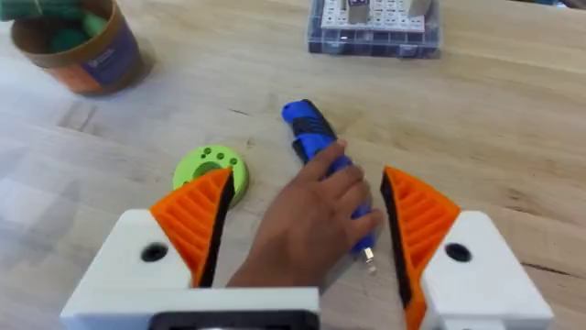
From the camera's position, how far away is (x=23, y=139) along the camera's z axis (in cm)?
48.0

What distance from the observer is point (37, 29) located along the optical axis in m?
0.401

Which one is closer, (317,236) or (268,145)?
(317,236)

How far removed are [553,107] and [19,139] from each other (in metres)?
0.726

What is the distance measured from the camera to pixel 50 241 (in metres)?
0.452

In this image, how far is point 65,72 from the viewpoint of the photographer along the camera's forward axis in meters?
0.409

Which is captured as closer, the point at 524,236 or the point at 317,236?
the point at 317,236

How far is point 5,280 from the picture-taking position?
1.434 feet

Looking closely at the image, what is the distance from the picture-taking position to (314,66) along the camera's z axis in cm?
45.4

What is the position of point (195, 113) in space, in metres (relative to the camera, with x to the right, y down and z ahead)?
(-0.140, -0.065, 0.462)

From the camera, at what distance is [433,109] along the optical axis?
0.434 metres

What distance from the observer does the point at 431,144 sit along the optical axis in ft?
1.410

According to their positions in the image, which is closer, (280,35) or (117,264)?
(117,264)

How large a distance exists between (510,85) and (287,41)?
29.7 cm

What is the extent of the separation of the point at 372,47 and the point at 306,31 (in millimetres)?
94

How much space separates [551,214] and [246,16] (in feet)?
1.545

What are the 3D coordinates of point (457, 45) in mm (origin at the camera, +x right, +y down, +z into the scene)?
(211, -152, 441)

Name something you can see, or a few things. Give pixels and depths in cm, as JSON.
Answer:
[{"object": "screwdriver", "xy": [315, 150], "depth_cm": 37.4}]
